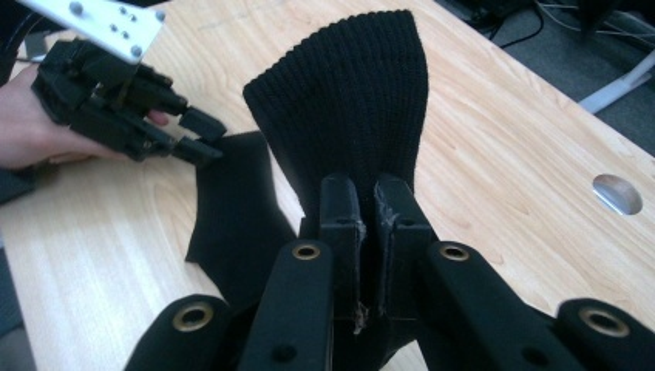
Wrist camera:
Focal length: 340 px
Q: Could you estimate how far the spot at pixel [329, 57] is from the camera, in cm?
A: 9.6 centimetres
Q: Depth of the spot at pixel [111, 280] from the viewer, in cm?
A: 27.4 centimetres
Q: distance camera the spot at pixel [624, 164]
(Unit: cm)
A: 37.5 centimetres
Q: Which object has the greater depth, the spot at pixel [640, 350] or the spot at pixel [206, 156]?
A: The spot at pixel [206, 156]
